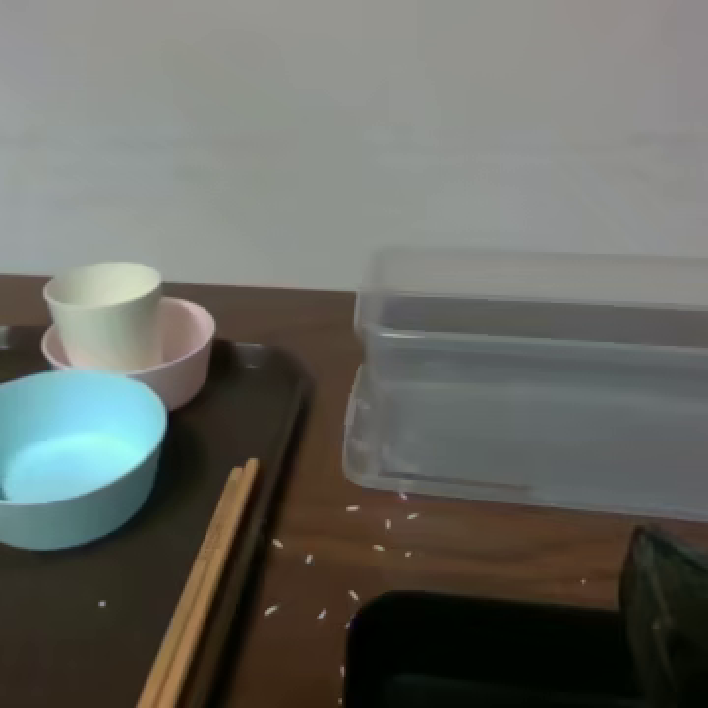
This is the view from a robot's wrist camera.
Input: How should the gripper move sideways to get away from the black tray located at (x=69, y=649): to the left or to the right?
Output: right
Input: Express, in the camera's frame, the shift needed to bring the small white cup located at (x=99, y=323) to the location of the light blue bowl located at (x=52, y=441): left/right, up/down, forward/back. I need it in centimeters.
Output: 2.7 centimeters left, 7.2 centimeters down, 0.7 centimeters back
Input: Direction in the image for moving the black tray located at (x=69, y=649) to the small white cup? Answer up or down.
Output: up
